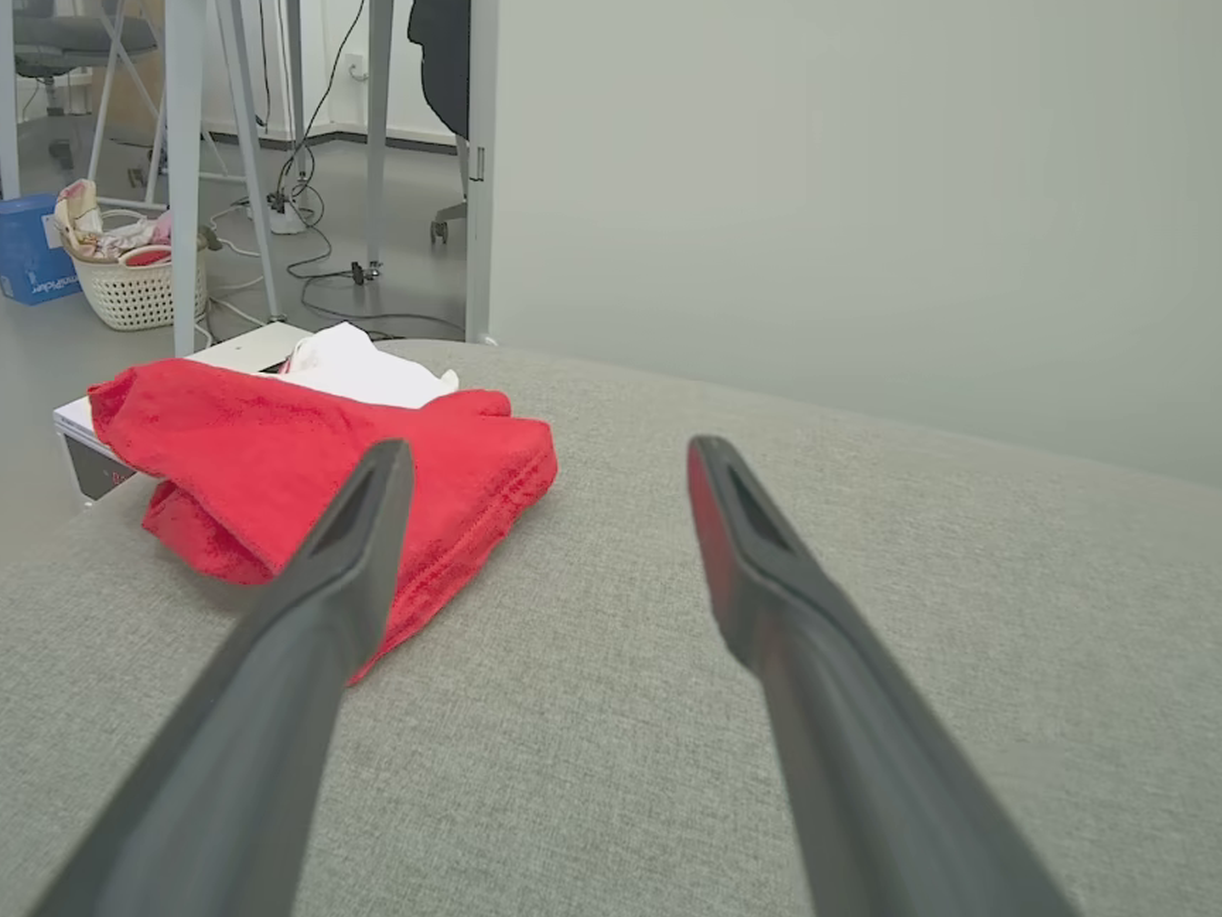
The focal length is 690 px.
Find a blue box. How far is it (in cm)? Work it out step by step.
Position in the image: (34, 269)
Opposite edges: (15, 199), (43, 300)
Span in the image = sqrt((43 - 15)^2 + (300 - 199)^2) = 105 px
Actual span ≈ 21.0 cm
Distance from the camera = focal length * actual span / span in the image = 690 * 21.0 / 105 = 138.0 cm
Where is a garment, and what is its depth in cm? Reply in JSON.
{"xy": [255, 442], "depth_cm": 29.1}
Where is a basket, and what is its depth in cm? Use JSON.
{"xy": [129, 290], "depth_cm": 133.0}
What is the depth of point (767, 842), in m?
0.210
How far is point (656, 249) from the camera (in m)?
0.693
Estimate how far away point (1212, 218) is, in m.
0.509
